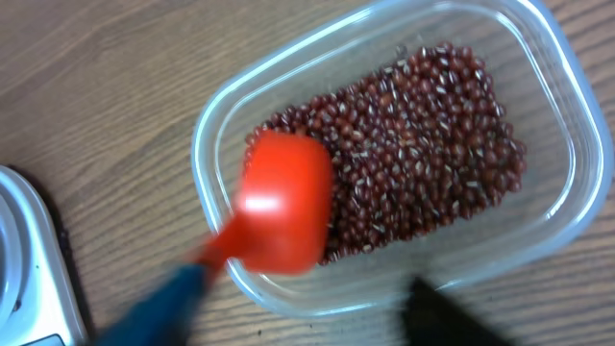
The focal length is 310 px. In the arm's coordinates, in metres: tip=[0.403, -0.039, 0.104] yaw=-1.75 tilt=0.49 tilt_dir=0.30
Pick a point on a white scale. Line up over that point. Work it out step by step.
White scale: pixel (41, 322)
Spot straight below the gripper: (339, 235)
Error right in the picture ≈ -0.234 m
Error up in the picture ≈ -0.082 m
Picture right, in the arm's axes = (cos(yaw), sin(yaw)) = (cos(-1.75), sin(-1.75)) = (-0.178, -0.984)
Picture up, in the arm's axes = (-sin(yaw), cos(yaw)) = (0.984, -0.178)
Move = error right · picture right + error up · picture up = -0.234 · (-0.178, -0.984) + (-0.082) · (0.984, -0.178) = (-0.039, 0.245) m
Target = tip + move = (0.403, -0.039) + (-0.039, 0.245) = (0.364, 0.206) m
Distance to move = √((-0.039)² + 0.245²) = 0.248 m
Already lined up (within 0.02 m)? 0.248 ≥ 0.02, so no
